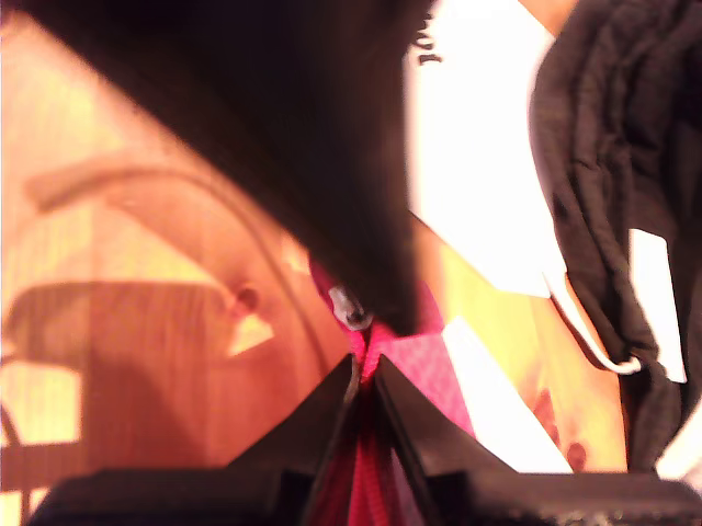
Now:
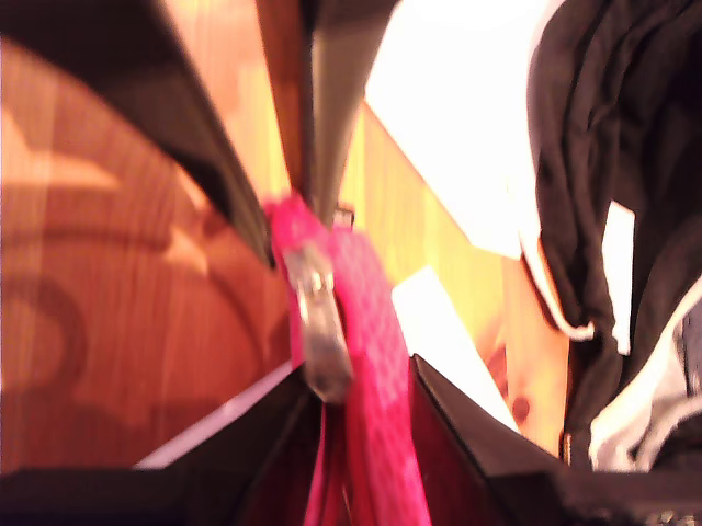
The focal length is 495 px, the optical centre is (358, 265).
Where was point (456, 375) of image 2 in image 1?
[501, 426]
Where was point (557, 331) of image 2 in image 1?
[602, 368]
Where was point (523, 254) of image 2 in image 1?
[552, 294]
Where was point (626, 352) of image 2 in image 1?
[683, 380]
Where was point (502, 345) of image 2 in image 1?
[546, 390]
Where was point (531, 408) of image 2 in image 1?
[587, 454]
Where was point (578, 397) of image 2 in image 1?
[636, 436]
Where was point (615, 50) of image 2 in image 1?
[610, 83]
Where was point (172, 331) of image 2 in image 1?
[211, 415]
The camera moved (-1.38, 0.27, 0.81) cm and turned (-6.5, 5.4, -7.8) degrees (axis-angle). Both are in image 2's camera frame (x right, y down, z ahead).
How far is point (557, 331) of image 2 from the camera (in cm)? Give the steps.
In image 1: (602, 368)
Lens distortion: small
Corrected for the turn = (602, 368) rotated by (6.5, -5.4, 7.8) degrees = (531, 335)
Shift in x = 531 - 557 = -26 px
Pixels from centre = 531 - 358 = 173 px
Depth = (focal length * move right - pixels from centre * move ahead) / shift = (495 * (-1.38) - 173 * 0.81) / (-26) = (-683.1 - 140.13) / (-26) = -823.23 / (-26) = 31.7 cm
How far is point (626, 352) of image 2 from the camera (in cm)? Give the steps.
In image 1: (683, 380)
Lens distortion: small
Corrected for the turn = (683, 380) rotated by (6.5, -5.4, 7.8) degrees = (600, 354)
Shift in x = 600 - 626 = -26 px
Pixels from centre = 600 - 358 = 242 px
Depth = (focal length * move right - pixels from centre * move ahead) / shift = (495 * (-1.38) - 242 * 0.81) / (-26) = (-683.1 - 196.02) / (-26) = -879.12 / (-26) = 33.8 cm
